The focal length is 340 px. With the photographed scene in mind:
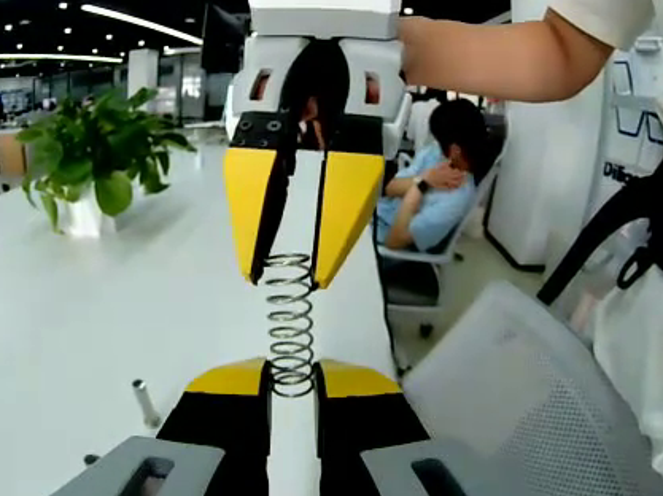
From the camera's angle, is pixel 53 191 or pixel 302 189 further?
pixel 302 189

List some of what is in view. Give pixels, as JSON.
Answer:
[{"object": "spring", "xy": [290, 323]}]

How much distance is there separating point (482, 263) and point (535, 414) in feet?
8.591

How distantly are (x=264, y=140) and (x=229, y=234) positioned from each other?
571 mm

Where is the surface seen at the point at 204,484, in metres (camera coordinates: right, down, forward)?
(-0.021, 0.044, 0.048)

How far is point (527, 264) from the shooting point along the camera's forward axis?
2435 millimetres

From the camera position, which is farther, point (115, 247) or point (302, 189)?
point (302, 189)

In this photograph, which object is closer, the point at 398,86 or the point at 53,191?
the point at 398,86

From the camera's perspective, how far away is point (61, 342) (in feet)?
0.997

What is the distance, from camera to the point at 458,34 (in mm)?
227

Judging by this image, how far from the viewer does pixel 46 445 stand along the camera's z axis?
0.601 feet

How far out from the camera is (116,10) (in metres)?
3.520

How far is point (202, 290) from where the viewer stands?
470 millimetres

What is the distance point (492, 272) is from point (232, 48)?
7.885 ft

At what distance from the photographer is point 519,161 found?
2484mm

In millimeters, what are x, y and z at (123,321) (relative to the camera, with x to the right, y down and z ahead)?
(-265, 103, 370)

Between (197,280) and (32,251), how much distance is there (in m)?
0.368

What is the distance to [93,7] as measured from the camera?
319.0cm
